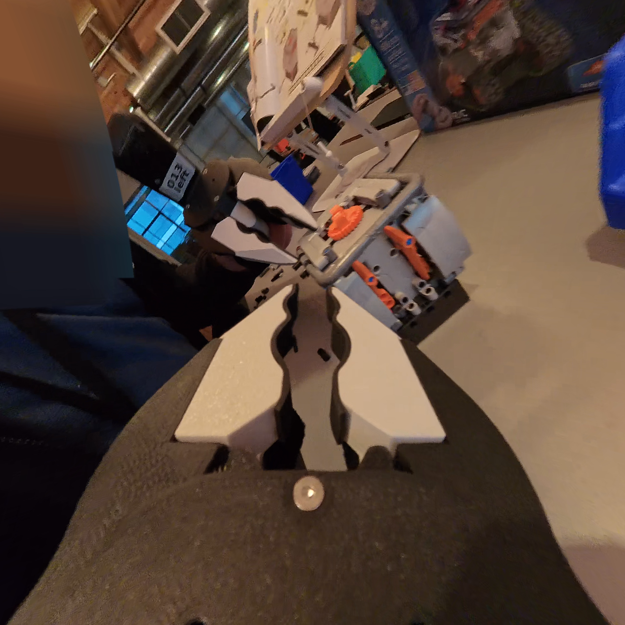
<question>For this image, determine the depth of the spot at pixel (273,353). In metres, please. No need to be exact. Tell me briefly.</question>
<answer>Around 0.09 m.</answer>
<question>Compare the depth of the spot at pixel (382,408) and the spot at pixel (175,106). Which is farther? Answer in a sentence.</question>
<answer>The spot at pixel (175,106) is deeper.</answer>
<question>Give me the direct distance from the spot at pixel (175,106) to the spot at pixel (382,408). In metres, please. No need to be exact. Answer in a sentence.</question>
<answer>That's roughly 6.57 m.</answer>
